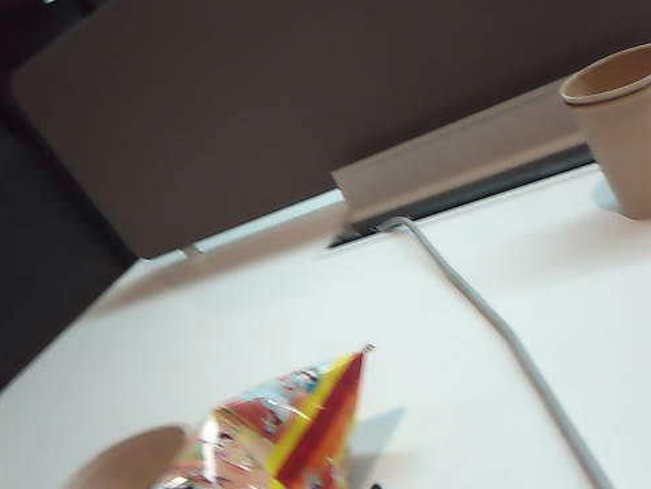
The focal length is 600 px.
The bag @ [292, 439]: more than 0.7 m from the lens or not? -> No.
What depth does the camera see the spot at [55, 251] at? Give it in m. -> 3.330 m.
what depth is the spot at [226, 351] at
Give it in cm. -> 59.0 cm.
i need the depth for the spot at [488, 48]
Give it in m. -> 0.615 m.
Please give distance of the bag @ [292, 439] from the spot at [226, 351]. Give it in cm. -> 28.6 cm.
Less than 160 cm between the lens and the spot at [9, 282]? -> No.
